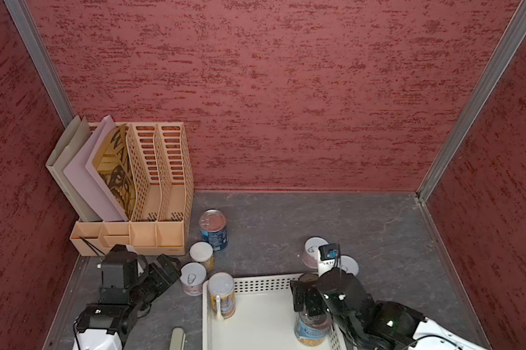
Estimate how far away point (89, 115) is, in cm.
102.9
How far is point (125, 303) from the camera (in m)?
0.61
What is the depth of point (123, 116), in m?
1.03
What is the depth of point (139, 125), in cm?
104.8
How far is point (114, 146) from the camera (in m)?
1.01
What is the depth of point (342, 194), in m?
1.24
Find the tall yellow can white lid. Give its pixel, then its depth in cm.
(221, 284), 83.4 cm
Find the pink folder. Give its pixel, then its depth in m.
(83, 172), 0.881 m
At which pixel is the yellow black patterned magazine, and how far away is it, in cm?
(115, 165), 101.4 cm
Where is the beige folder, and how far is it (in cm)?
(79, 129), 96.6 cm
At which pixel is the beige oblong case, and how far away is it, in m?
(178, 336), 0.857 m
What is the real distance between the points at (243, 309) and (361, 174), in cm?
64.9
